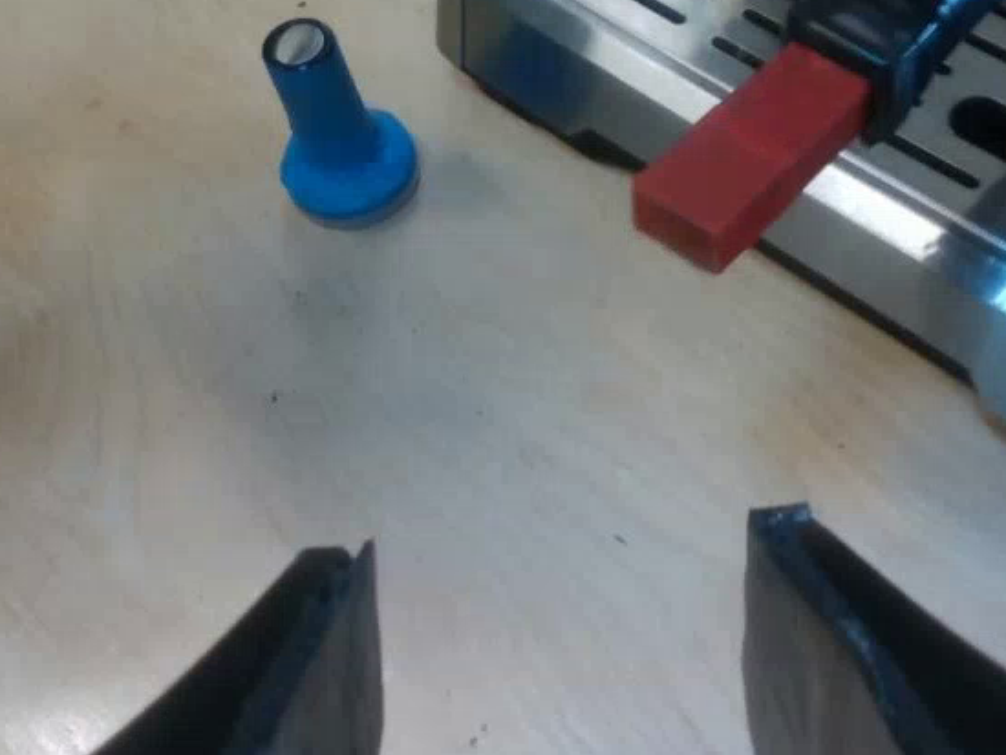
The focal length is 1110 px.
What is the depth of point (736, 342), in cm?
37.4
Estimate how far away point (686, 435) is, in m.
0.359
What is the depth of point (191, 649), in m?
0.345
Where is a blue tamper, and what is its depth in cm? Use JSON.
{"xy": [333, 128], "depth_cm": 39.2}
